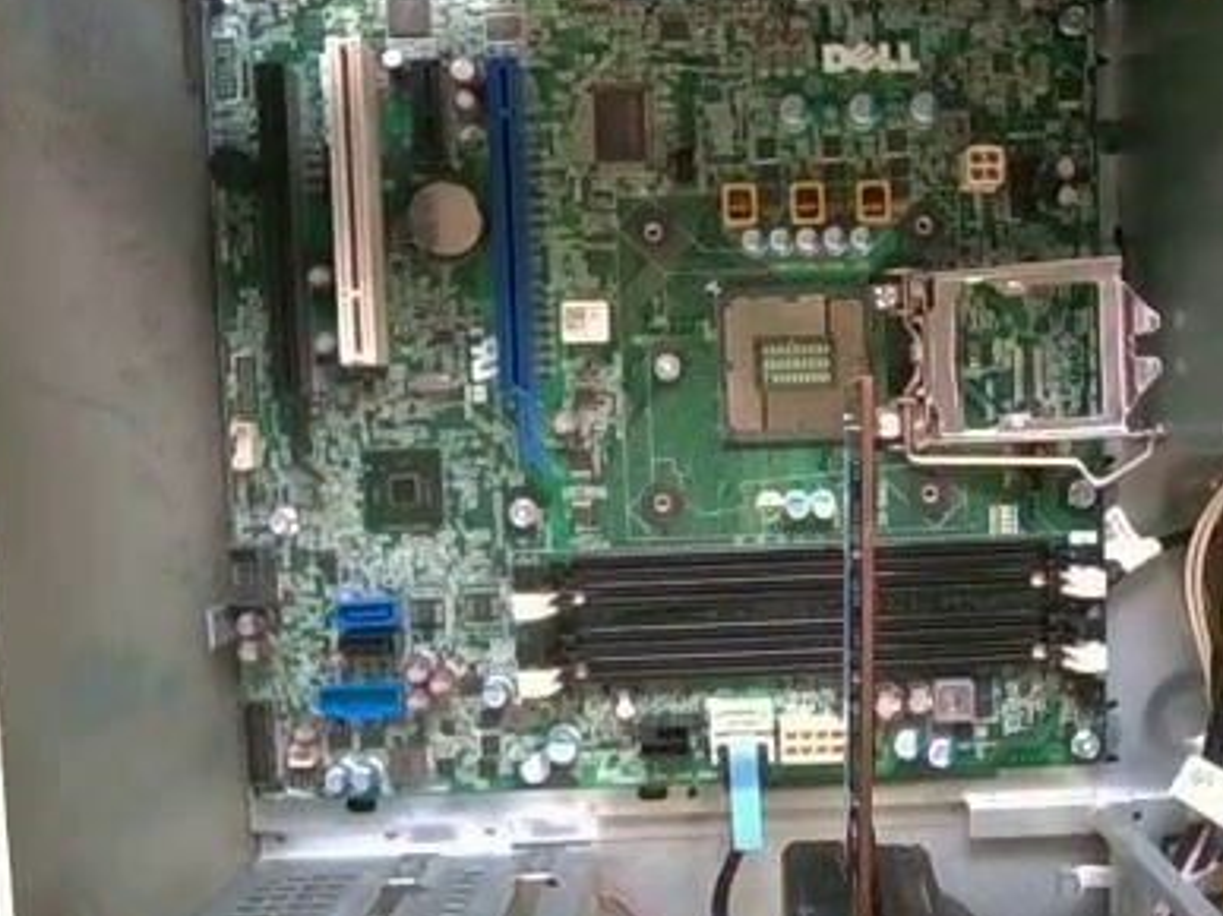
(1) Compared to 20 millimeters, is the processor chip near (x=791, y=349) wider?
Solution: yep
(2) Range to the processor chip near (x=791, y=349) (mm)? Roughly is fine. Digits only.
Solution: 348
